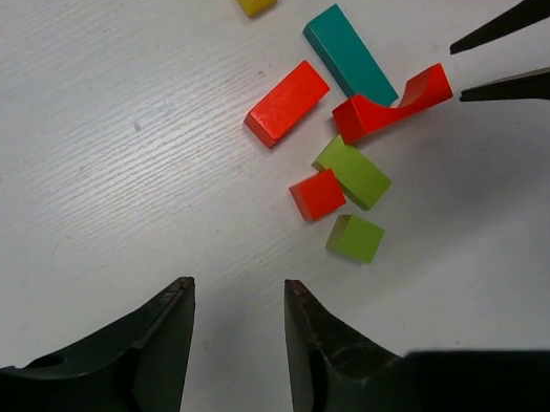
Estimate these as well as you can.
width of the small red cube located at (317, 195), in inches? 1.2 inches.
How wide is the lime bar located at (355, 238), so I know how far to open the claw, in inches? 1.3 inches.
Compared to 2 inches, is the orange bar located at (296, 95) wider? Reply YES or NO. NO.
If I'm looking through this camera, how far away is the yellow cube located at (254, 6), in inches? 10.3 inches.
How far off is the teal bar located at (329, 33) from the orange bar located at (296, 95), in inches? 2.1 inches.
